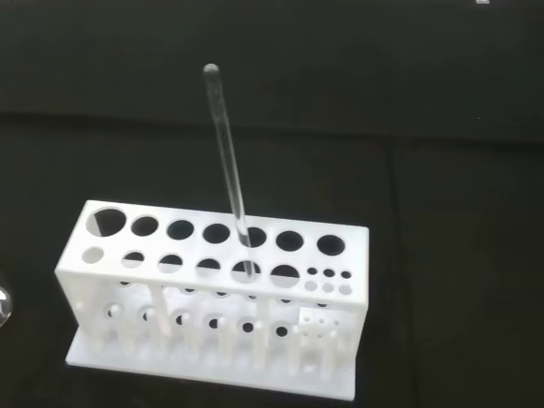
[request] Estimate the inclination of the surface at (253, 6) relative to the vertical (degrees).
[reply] About 90°
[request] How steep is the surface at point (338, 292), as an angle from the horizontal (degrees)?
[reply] About 3°
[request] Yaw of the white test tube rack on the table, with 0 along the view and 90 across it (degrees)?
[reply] About 84°
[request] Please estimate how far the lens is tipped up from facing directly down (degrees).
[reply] About 41°
